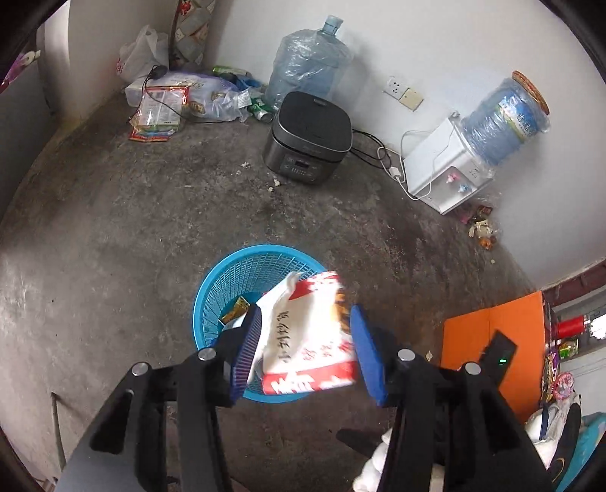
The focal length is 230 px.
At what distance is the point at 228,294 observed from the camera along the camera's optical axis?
0.422 meters

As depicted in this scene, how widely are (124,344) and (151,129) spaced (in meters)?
0.693

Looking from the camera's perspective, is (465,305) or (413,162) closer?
(465,305)

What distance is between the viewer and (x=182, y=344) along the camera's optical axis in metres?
0.460

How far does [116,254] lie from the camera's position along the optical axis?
0.463 metres

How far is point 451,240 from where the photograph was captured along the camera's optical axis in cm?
99.6

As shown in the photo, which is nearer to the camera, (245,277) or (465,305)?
(245,277)

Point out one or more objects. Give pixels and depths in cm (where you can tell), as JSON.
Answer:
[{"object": "blue basket", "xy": [212, 299], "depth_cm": 36.2}, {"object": "white cloth", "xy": [280, 291]}]

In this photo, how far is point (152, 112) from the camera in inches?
22.94

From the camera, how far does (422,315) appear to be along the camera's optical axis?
0.749 metres

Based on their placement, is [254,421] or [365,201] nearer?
[254,421]

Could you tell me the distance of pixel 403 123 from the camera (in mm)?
923

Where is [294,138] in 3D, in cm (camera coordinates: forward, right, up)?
(56.1, -2.2, 30.4)

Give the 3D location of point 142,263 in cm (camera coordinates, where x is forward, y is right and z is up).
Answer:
(48.8, -40.5, -2.4)

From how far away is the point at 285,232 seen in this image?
66.9 centimetres

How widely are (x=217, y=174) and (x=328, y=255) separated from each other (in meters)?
0.423

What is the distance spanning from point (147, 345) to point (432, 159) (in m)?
1.205

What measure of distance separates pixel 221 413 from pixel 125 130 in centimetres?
96.9
